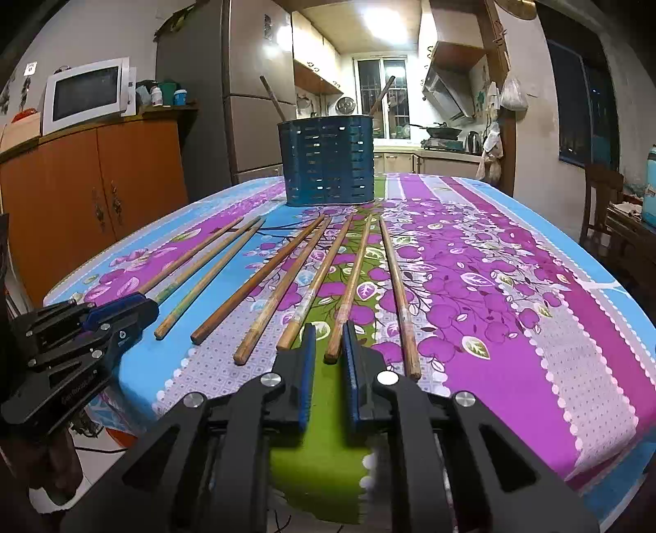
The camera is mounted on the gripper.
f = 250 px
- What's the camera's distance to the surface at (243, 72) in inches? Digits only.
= 31.3
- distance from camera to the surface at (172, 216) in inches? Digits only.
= 18.5
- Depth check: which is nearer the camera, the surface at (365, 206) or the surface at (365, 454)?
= surface at (365, 454)
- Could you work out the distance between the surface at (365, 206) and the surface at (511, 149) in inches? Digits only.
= 54.9
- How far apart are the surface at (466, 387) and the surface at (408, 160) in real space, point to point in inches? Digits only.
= 126.4
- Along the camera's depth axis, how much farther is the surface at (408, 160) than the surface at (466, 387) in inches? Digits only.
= 107.1
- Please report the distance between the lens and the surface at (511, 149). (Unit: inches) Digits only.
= 42.2
